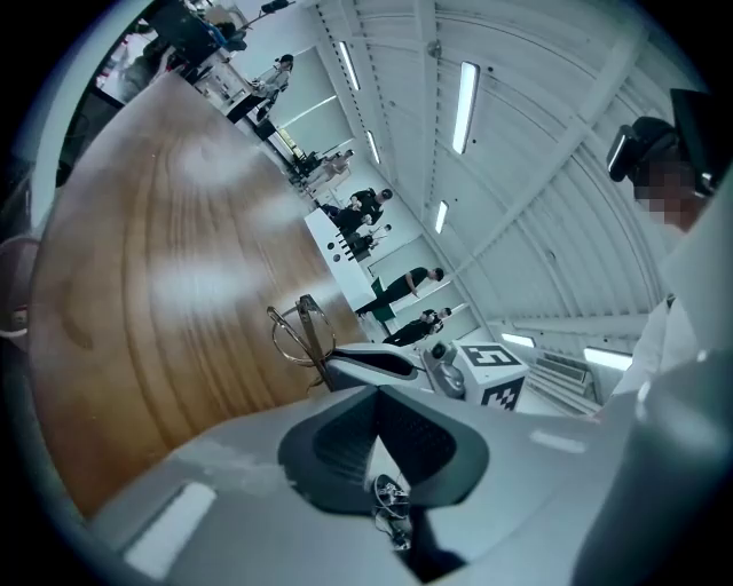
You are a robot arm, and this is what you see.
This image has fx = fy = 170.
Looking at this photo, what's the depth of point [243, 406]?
0.11 m.

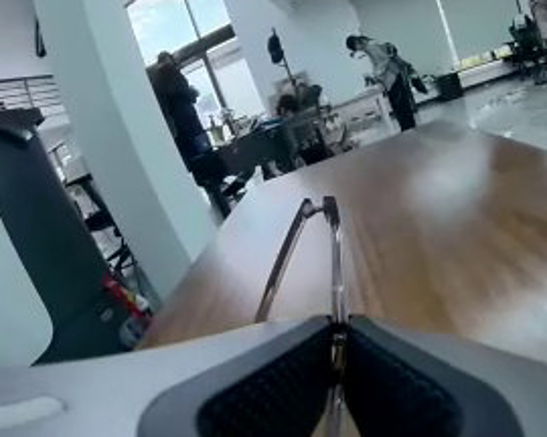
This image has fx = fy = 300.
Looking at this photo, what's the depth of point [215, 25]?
5.62 m.

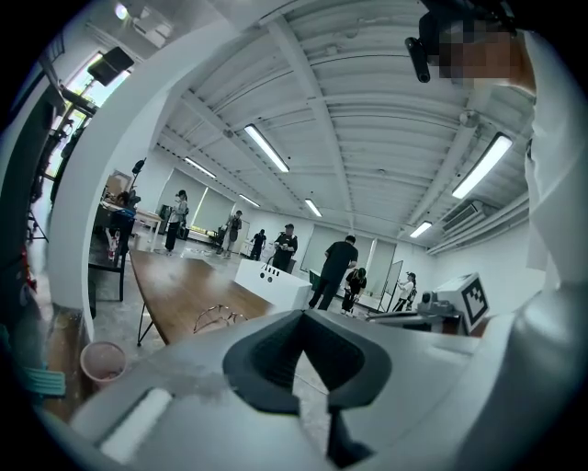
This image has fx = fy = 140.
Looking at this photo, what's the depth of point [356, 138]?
1.74 m.

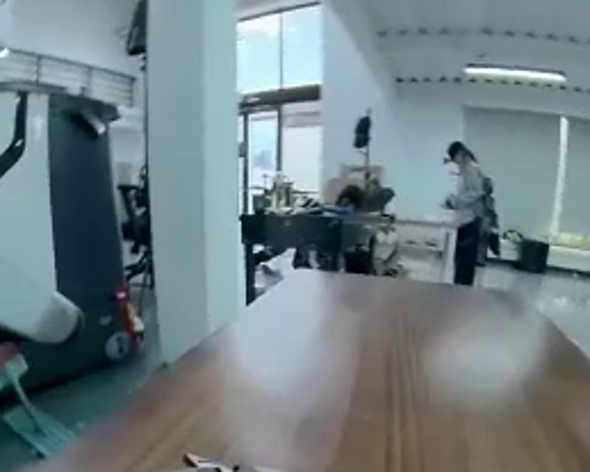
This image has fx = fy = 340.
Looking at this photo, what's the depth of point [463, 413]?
0.33 m.

